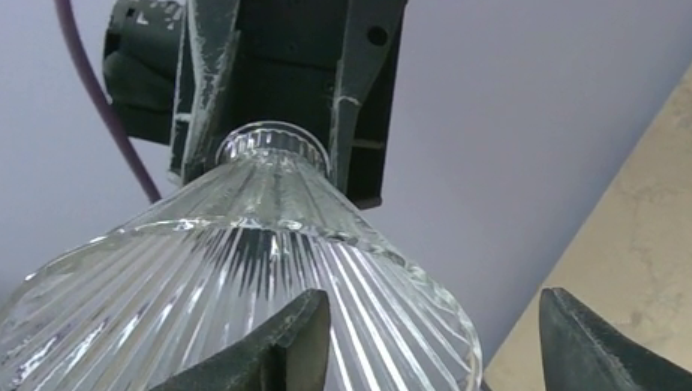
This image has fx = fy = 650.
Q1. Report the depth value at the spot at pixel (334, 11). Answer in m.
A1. 0.261

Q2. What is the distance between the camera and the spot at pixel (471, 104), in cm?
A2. 76.2

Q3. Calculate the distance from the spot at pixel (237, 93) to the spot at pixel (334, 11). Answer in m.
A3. 0.050

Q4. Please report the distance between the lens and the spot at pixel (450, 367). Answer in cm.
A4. 15.6

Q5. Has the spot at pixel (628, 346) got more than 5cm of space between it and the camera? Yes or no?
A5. Yes

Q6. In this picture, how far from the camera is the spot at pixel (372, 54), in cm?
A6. 23.4

